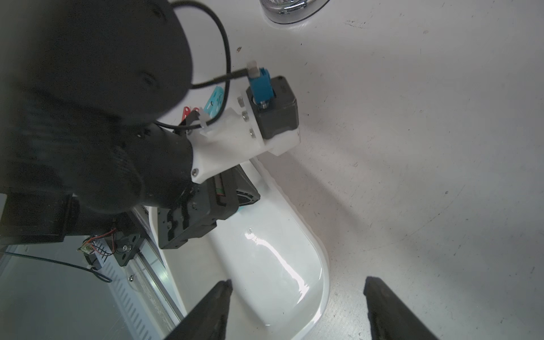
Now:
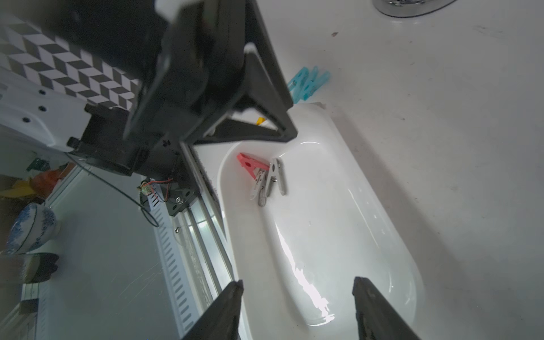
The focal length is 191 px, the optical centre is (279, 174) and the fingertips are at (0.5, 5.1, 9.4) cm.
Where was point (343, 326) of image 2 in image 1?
[290, 319]
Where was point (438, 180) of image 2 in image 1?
[341, 161]
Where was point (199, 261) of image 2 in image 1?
[159, 301]
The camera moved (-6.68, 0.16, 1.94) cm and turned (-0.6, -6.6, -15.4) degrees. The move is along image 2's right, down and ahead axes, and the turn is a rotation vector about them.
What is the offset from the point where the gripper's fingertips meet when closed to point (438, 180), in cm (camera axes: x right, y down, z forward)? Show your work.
In image 1: (341, 161)
Lens distortion: small
Corrected for the turn = (341, 161) rotated by (0.6, 6.6, 15.4) degrees = (368, 179)
Parallax in x = 368 - 438 = -70 px
Pixels from centre = 368 - 279 = 89 px
Depth = (focal length * move right - pixels from centre * move ahead) / parallax = (191 * (-6.68) - 89 * 1.94) / (-70) = (-1275.88 - 172.66) / (-70) = -1448.54 / (-70) = 20.7 cm
Right of the camera = (x - centre x) * depth / focal length = (438 - 279) * 20.7 / 191 = 17.2 cm
Down from the camera = (y - centre y) * depth / focal length = (180 - 174) * 20.7 / 191 = 0.7 cm
Offset = (right, down, depth) - fingertips = (17.2, 0.7, 20.7) - (0.5, 5.1, 9.4) = (16.7, -4.4, 11.3) cm
Between the fingers? no
